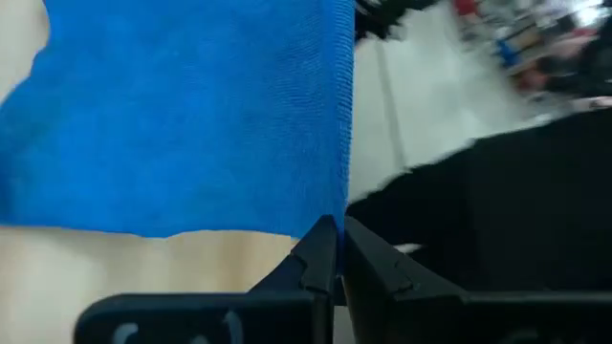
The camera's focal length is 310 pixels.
<question>Can you tell how far point (x=375, y=251) is from the camera?</question>
<answer>76 mm</answer>
<question>Give me the range from the camera to point (x=527, y=44).</question>
<answer>3740 mm</answer>
<question>Roughly how far is point (x=371, y=306) from point (x=428, y=148) in the actual scene?</question>
<answer>2605 mm</answer>
<question>how far between point (x=271, y=322) and point (x=375, y=251)</question>
<answer>46 mm</answer>
<question>How far into the scene is point (x=428, y=148), counting from the camera?</question>
<answer>2482 mm</answer>
<question>please estimate depth for point (x=164, y=56)</question>
<answer>246 mm</answer>
<question>I want the depth gap: how far behind point (x=271, y=322) is point (x=371, y=306)?</question>
<answer>33 mm</answer>
